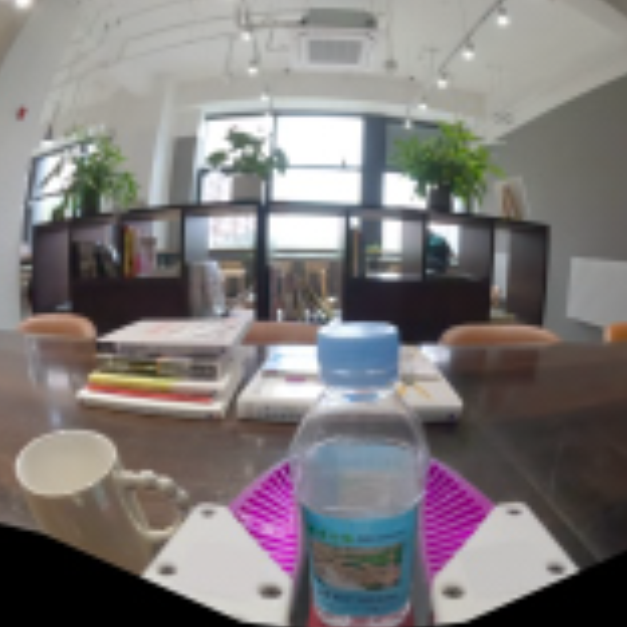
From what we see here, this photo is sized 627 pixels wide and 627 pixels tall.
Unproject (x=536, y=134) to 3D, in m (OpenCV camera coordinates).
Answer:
(2.988, -2.515, 3.651)

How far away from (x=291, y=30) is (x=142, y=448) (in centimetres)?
357.5

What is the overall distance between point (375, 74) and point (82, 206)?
17.524ft

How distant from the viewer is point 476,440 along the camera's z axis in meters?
0.358

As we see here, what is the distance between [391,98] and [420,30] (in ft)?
5.646

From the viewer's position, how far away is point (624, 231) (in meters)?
2.321

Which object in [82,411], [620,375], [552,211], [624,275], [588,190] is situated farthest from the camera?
[552,211]

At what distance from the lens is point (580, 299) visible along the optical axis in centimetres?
299.7

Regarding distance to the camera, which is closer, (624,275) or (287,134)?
(624,275)

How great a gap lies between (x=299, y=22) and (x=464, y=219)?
8.853 ft

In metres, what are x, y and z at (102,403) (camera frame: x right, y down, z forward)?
(-0.301, 0.124, 0.416)

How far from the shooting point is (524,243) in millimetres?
1755

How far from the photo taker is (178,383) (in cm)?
44.6

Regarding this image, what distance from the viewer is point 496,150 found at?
478.0 centimetres

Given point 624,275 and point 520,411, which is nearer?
point 520,411

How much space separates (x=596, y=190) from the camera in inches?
105.33

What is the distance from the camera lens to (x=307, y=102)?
17.284 feet

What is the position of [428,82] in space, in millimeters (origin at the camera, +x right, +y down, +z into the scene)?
(1835, -3997, 4841)

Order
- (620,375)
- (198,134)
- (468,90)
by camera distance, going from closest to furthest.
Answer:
1. (620,375)
2. (468,90)
3. (198,134)

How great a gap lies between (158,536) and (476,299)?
168.4cm

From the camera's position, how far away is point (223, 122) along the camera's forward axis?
5.660 meters

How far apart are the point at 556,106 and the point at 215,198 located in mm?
5643

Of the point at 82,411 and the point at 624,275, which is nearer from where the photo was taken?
the point at 82,411
